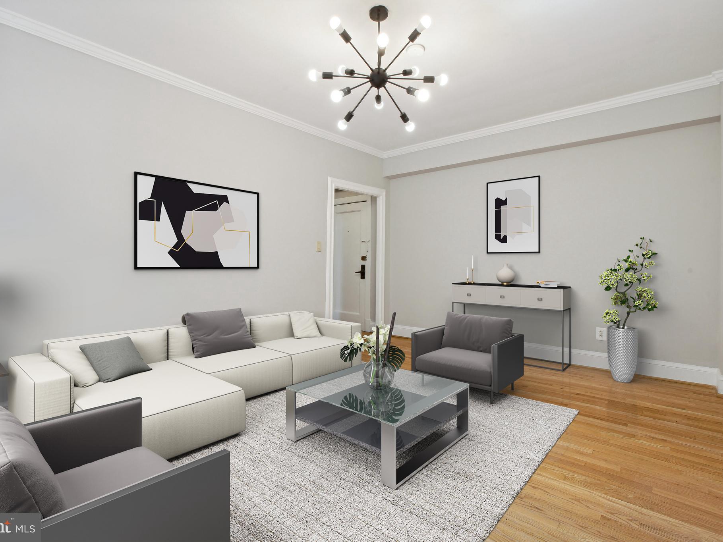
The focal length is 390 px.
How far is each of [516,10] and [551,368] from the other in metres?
3.50

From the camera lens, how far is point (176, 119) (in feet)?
11.9

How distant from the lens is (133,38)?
9.82 ft

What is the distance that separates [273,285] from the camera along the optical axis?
4.50m

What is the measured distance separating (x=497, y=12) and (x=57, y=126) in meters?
3.28

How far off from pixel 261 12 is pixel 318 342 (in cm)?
286

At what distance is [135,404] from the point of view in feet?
5.88

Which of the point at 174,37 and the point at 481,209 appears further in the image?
the point at 481,209

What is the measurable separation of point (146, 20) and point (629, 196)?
467cm

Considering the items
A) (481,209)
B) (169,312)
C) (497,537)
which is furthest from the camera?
(481,209)

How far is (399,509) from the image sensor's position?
6.16 ft

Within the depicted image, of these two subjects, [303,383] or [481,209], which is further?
[481,209]

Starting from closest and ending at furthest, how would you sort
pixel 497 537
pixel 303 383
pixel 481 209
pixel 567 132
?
pixel 497 537 < pixel 303 383 < pixel 567 132 < pixel 481 209

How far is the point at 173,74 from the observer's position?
3.54 metres

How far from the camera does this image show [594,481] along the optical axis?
2.13 meters

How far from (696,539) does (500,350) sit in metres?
1.59

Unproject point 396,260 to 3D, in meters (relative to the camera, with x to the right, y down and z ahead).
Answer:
(0.55, -0.17, 6.10)

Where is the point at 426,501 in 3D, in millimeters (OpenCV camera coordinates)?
(323, 1140, 1944)

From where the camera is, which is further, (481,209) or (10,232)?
(481,209)

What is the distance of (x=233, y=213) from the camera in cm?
408

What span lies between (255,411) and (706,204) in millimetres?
4535

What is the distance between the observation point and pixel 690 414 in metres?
3.07

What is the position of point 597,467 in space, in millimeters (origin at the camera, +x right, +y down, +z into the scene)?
(1370, 1139, 2284)
